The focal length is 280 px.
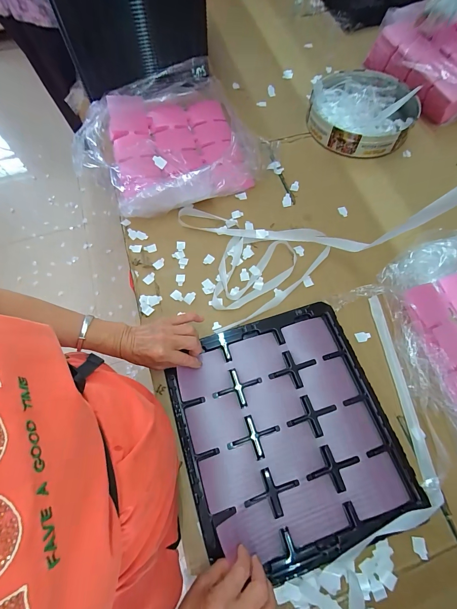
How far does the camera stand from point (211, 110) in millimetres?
774

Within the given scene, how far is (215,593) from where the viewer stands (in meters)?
0.334

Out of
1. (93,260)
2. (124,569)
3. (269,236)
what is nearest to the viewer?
(124,569)

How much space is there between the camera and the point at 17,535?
0.134 m

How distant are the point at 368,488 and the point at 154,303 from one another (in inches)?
18.98

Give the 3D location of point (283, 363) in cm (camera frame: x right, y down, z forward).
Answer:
(10.0, 10.6, 51.6)

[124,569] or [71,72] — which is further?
[71,72]

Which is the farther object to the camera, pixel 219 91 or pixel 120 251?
pixel 120 251

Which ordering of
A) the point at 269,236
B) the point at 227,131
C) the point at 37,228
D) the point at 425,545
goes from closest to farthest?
the point at 425,545
the point at 269,236
the point at 227,131
the point at 37,228

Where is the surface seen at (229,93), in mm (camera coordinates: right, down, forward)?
(2, -623, 841)

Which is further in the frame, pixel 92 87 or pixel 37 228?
pixel 37 228

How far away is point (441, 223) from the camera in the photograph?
0.593m

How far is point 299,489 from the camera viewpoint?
1.438ft

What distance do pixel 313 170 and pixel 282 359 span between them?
53.1 centimetres

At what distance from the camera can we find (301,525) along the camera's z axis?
0.424 m

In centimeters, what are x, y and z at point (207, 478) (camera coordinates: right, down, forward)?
(-3.2, 26.8, 43.7)

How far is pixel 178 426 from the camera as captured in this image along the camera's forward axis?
1.542ft

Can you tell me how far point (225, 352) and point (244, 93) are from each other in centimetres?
77.5

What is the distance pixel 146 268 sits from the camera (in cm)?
60.1

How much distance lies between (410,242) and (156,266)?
53.4 centimetres

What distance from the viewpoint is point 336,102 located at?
775mm

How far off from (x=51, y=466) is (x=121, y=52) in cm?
109.3

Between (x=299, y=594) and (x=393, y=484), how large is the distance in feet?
0.676
